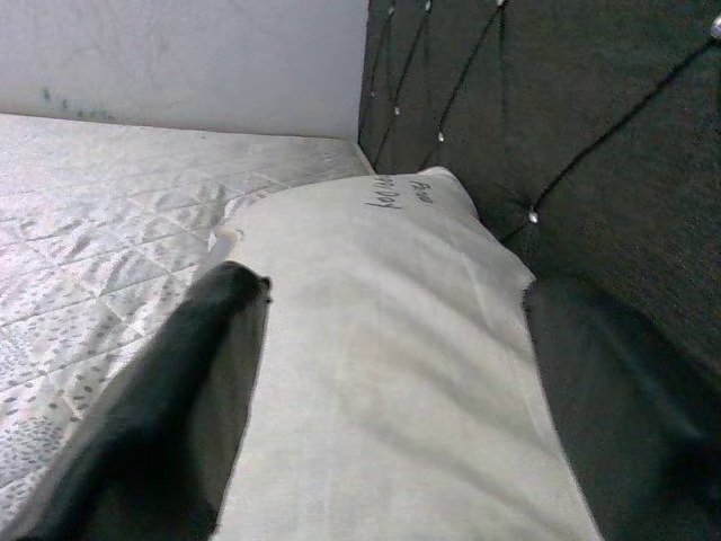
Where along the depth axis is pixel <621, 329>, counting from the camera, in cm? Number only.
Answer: 7.3
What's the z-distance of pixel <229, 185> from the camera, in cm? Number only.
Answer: 92.7
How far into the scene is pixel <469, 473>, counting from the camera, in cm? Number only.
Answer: 18.7
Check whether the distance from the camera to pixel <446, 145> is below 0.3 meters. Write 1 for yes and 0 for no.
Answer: 0
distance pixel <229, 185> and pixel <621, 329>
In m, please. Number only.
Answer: 0.926
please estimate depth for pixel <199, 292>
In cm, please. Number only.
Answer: 8.2
